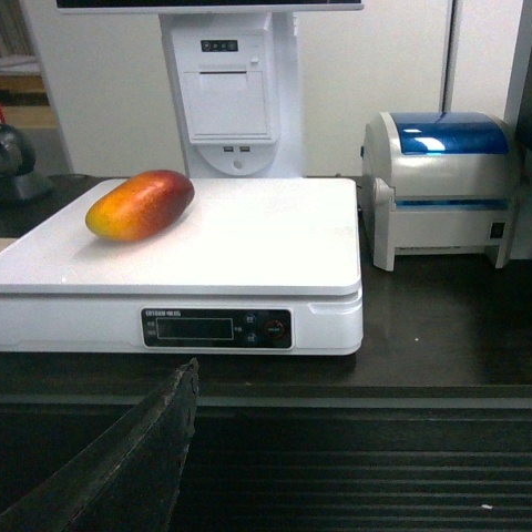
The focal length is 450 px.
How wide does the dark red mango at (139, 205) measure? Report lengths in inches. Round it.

My estimate is 2in.

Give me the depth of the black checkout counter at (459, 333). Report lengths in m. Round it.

I'd say 0.46m.

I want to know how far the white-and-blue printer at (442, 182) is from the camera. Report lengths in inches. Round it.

It's roughly 20in from the lens.

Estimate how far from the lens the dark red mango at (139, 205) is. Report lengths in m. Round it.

Roughly 0.43m.

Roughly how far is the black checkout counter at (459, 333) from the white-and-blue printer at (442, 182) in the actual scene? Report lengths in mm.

The distance is about 173mm.

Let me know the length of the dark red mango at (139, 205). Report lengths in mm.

It comes to about 109mm.

